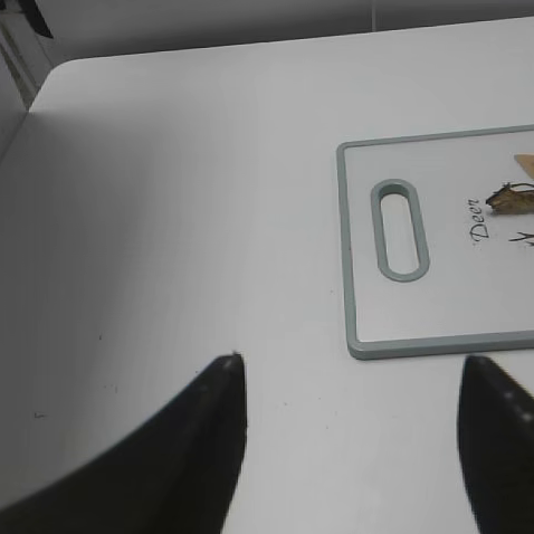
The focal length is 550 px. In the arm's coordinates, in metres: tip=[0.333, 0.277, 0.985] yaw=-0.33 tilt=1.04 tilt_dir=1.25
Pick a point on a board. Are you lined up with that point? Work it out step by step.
Board: at (461, 303)
Where the gripper would land if lowered straight down: below the picture
Gap right in the picture ≈ 0.079 m
Gap up in the picture ≈ 0.173 m
Picture right, in the arm's axes = (cos(yaw), sin(yaw)) = (cos(-0.33), sin(-0.33)) = (0.946, -0.324)
Picture up, in the arm's axes = (-sin(yaw), cos(yaw)) = (0.324, 0.946)
Move = gap right × picture right + gap up × picture up = 0.079 × (0.946, -0.324) + 0.173 × (0.324, 0.946) = (0.131, 0.138) m
Goal = tip + move = (0.333, 0.277) + (0.131, 0.138) = (0.464, 0.415) m
Distance to move = √(0.131² + 0.138²) = 0.190 m
Lined up (within 0.02 m)? 0.190 ≥ 0.02, so no
